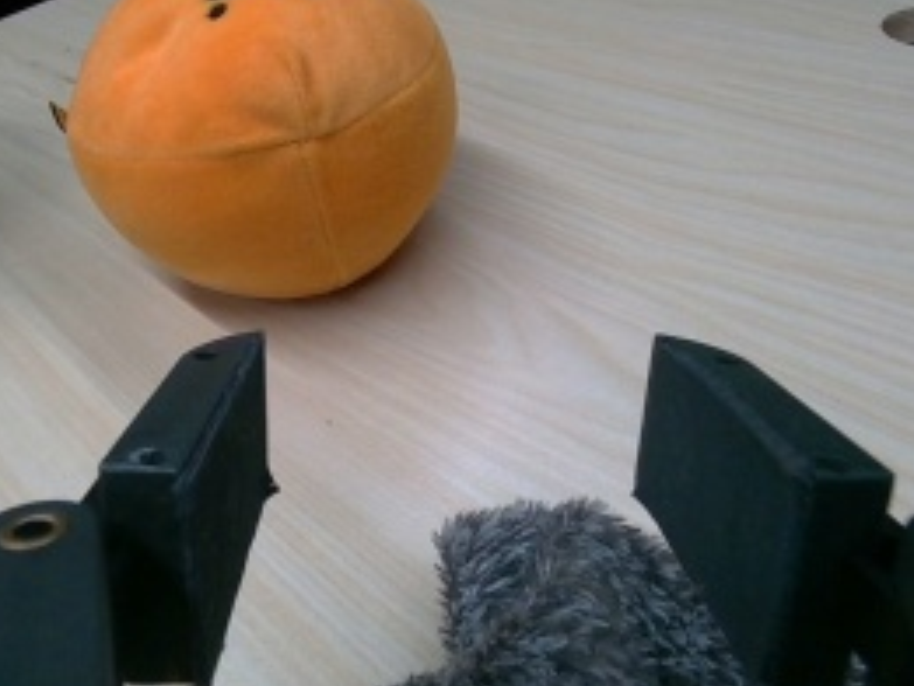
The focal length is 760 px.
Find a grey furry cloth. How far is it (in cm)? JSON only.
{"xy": [590, 666], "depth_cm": 11.9}
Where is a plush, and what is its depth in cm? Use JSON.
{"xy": [260, 117], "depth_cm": 20.4}
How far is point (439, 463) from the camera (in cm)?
20.8
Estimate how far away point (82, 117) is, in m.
0.228
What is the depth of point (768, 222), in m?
0.262
